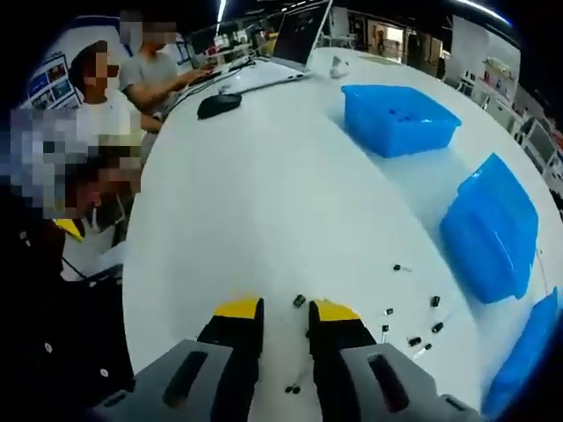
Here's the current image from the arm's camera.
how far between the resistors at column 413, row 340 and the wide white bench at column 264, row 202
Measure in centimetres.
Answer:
17.9 centimetres
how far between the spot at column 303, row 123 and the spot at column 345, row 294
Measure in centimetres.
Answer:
23.3 centimetres
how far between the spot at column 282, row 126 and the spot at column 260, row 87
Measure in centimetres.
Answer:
23.7 centimetres
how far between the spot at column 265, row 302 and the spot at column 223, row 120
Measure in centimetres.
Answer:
30.8 centimetres
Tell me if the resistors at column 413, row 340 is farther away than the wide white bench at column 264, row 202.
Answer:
nope
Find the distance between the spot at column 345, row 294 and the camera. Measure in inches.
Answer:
4.8 inches
